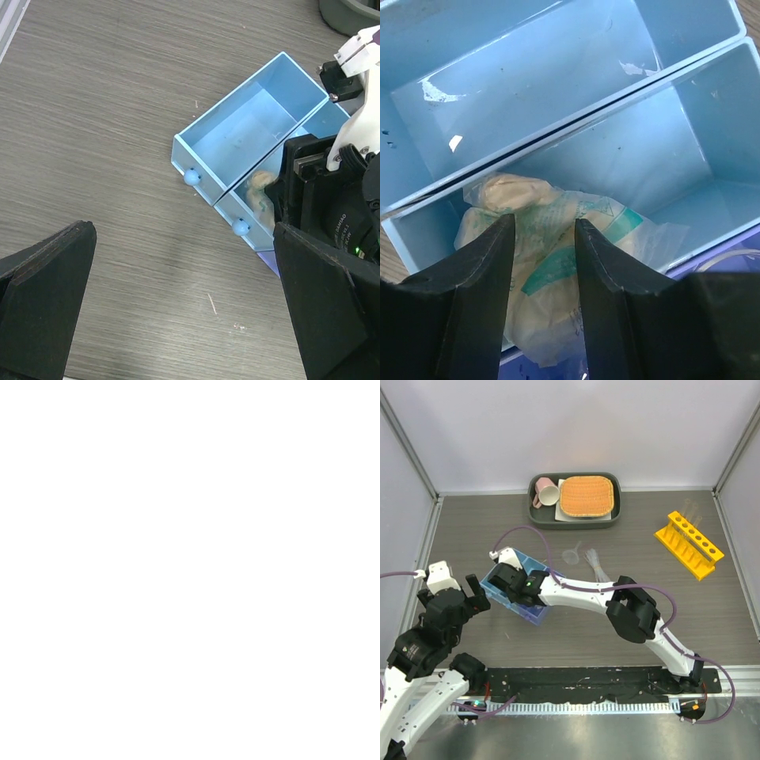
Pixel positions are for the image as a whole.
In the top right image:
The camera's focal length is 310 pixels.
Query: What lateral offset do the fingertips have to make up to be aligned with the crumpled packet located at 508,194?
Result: Laterally, the crumpled packet located at 508,194 lies away from the gripper tips by 16 millimeters to the left.
